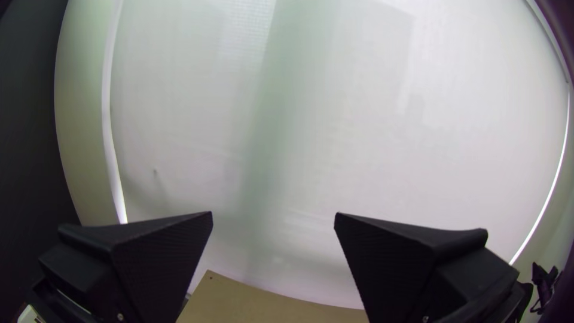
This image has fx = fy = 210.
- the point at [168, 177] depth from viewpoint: 50.9 centimeters
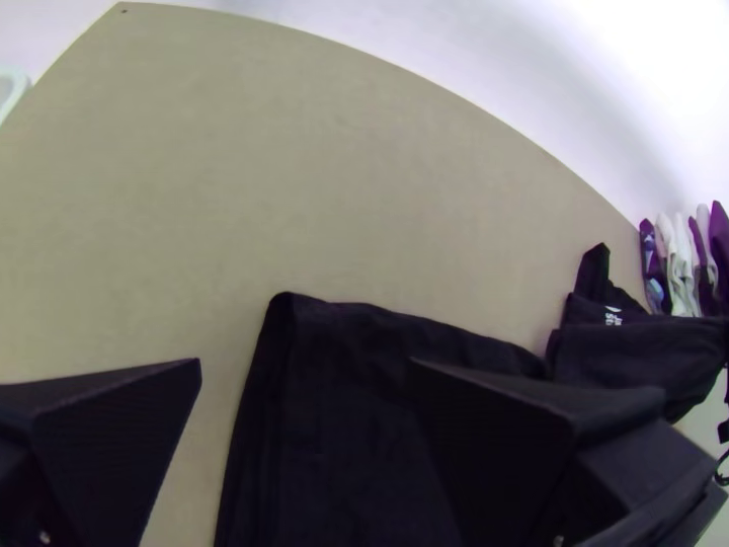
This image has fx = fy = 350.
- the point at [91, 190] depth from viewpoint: 16.9 centimeters
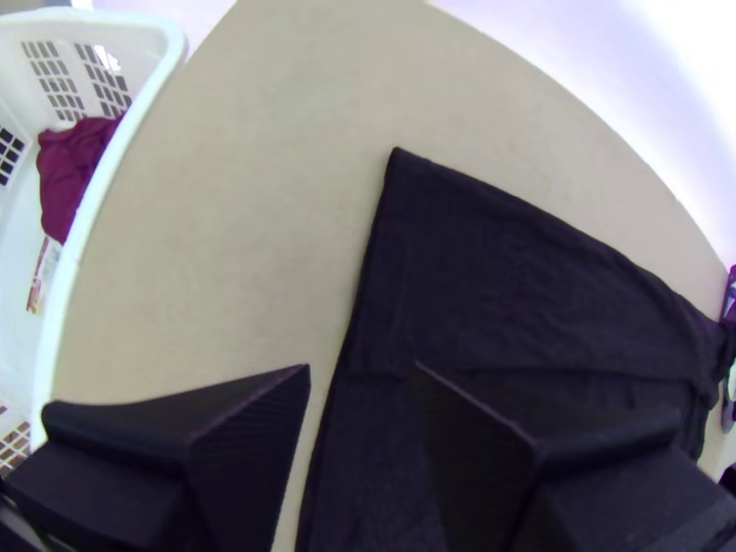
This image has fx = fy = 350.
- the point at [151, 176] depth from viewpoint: 20.5 centimeters
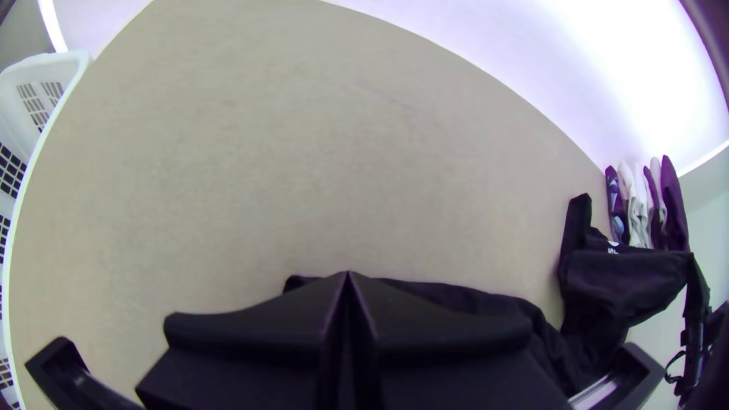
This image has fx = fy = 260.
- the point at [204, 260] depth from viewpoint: 13.5 centimeters
